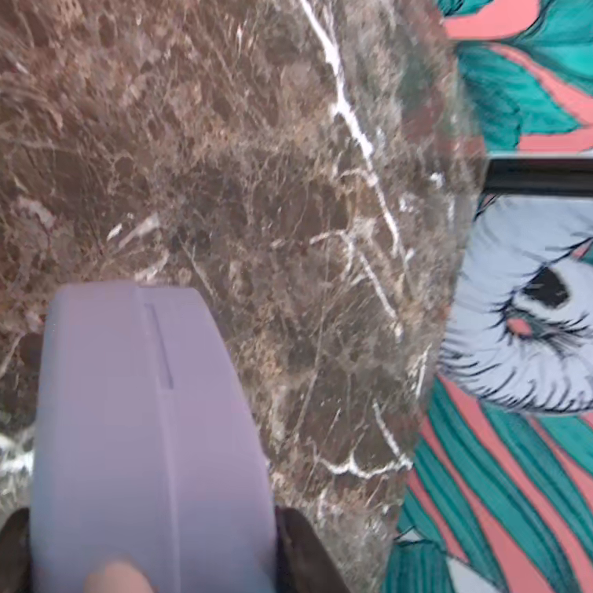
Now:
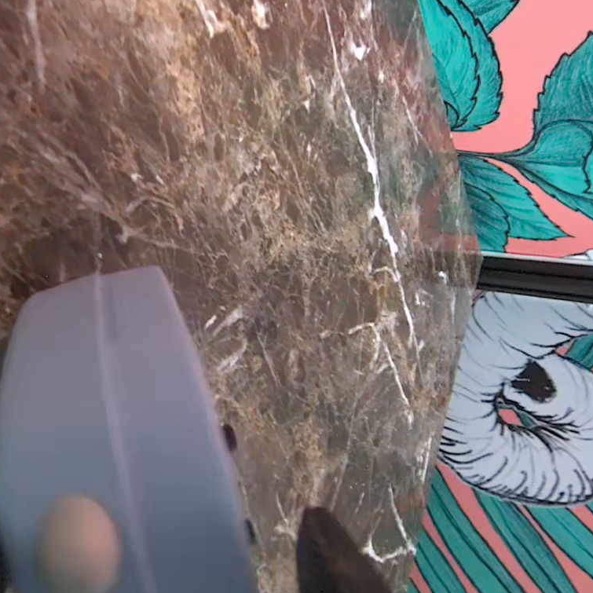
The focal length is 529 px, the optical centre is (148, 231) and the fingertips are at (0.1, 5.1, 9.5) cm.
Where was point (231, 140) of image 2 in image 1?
[124, 22]
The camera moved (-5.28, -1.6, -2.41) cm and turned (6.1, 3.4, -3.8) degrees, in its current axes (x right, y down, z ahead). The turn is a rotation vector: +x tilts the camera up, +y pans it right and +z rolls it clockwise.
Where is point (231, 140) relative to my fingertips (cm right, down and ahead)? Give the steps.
Match in image 1: (124, 22)
Lens distortion: small
Corrected for the turn = (124, 22) rotated by (-6.1, -3.4, 3.8) degrees = (105, 82)
Parallax in x = 105 - 231 = -126 px
Pixels from centre = 105 - 148 = -43 px
Depth = (focal length * move right - pixels from centre * move ahead) / parallax = (529 * (-5.28) - (-43) * (-2.41)) / (-126) = (-2793.12 - 103.63) / (-126) = -2896.75 / (-126) = 23.0 cm
Right of the camera ≈ 3.6 cm
Down from the camera ≈ -3.7 cm
From the fingertips = (right, down, depth) - fingertips = (3.6, -3.7, 23.0) - (0.1, 5.1, 9.5) = (3.5, -8.8, 13.5) cm
Would closing now pinch that exact spot? no
